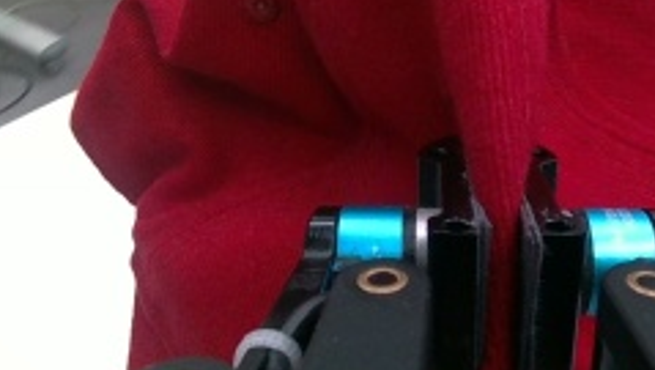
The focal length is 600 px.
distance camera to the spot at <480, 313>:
8.3 centimetres
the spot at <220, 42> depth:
15.8 centimetres
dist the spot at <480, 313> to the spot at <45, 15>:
183.2 centimetres
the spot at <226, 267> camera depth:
14.4 centimetres
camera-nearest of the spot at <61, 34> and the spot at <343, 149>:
the spot at <343, 149>
